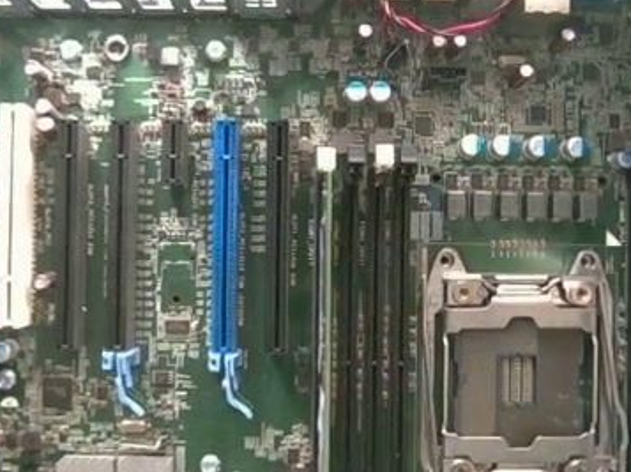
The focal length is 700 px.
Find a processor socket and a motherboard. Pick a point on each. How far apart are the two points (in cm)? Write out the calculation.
Processor socket: pixel (518, 400), depth: about 27.7 cm
Motherboard: pixel (326, 248), depth: about 27.6 cm
Gap in the image plane: about 9.8 cm
Depth gap = 27.7 - 27.6 = 0.1 cm
Straight-line distance = sqrt(gap in the image plane^2 + depth gap^2) = sqrt(9.8^2 + 0.1^2) = 9.8 cm
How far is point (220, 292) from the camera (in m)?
0.27
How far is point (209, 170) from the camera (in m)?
0.28
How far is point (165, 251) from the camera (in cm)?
28.2
